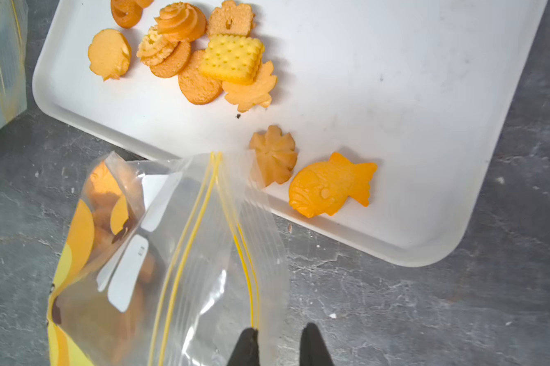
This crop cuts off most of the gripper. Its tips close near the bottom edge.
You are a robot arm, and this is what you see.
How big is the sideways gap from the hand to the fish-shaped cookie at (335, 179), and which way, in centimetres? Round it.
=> right by 4 cm
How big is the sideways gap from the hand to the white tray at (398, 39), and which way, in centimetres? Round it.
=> right by 9 cm
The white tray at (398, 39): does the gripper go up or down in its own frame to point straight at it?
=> up
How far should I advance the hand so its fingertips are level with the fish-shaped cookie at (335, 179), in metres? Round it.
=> 0.11 m
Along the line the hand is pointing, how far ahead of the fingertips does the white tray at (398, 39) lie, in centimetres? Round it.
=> 17 cm
